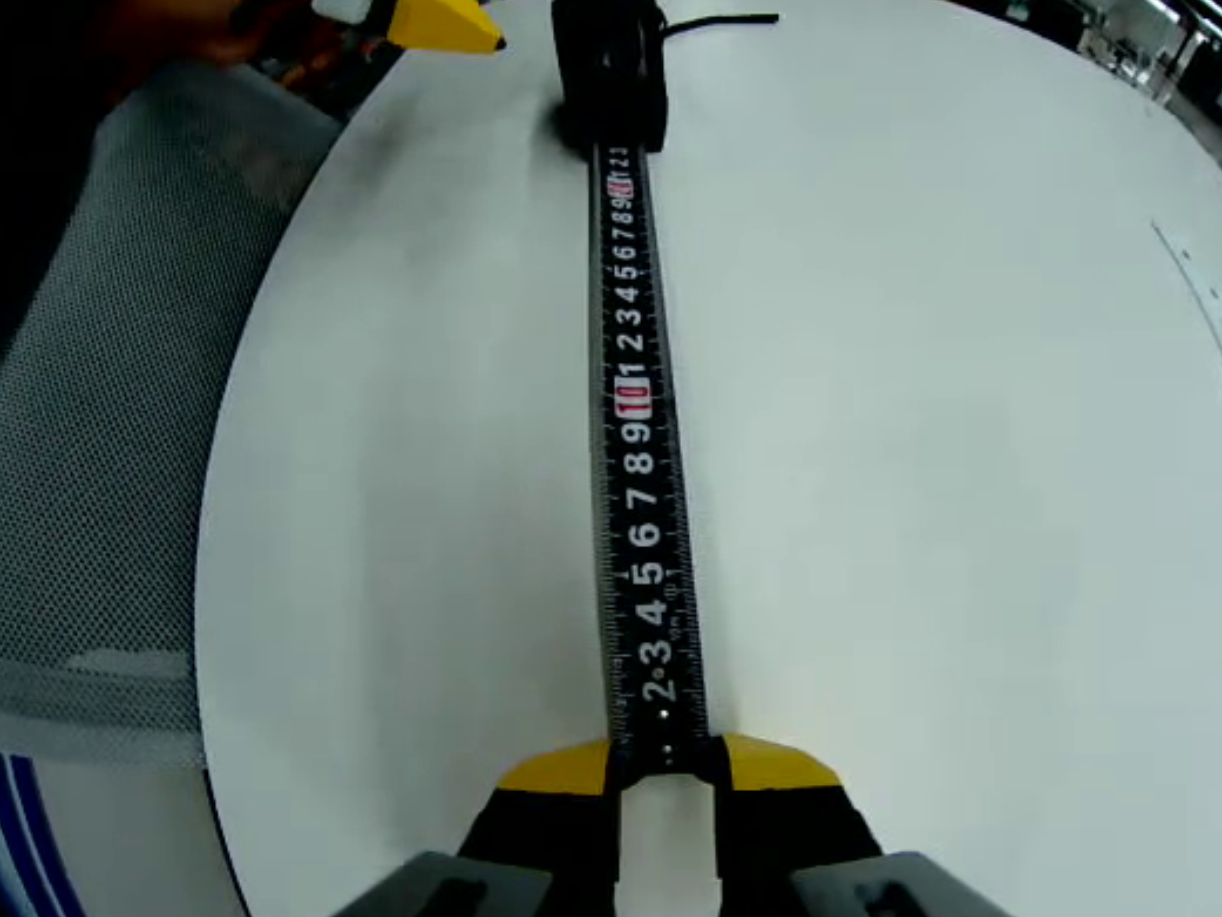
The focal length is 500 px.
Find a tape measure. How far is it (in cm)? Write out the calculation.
Position in the image: (648, 596)
Edge pixels: (596, 466), (678, 459)
Apparent size = √((678 - 596)² + (466 - 459)²) = 82 px
Actual size ≈ 2.1 cm
Distance from the camera = focal length × actual size / apparent size = 500 × 2.1 / 82 = 12.8 cm
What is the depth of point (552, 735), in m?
0.128
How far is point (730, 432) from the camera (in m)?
0.148
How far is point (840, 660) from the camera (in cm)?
13.0
